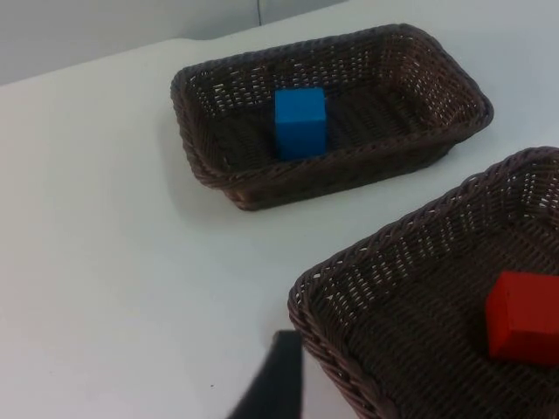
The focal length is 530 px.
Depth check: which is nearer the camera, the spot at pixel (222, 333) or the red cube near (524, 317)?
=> red cube near (524, 317)
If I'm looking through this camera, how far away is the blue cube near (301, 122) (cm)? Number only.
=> 51.5
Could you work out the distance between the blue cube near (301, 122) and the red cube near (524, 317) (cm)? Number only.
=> 26.1
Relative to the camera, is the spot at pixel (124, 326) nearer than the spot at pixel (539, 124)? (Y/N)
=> Y.
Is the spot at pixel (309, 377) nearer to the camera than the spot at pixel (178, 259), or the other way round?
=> spot at pixel (309, 377)
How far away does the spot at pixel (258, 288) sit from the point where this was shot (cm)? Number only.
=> 47.3
